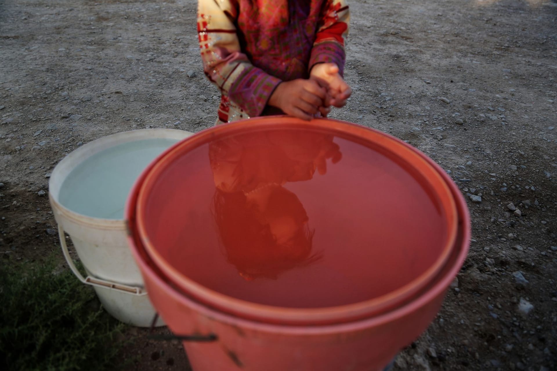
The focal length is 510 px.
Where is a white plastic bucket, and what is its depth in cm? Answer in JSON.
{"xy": [102, 214], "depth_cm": 92.7}
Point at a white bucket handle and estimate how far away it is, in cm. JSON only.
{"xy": [91, 279], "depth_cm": 87.8}
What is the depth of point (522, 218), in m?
1.30
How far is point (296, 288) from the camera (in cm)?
84.7
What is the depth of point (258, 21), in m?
0.92
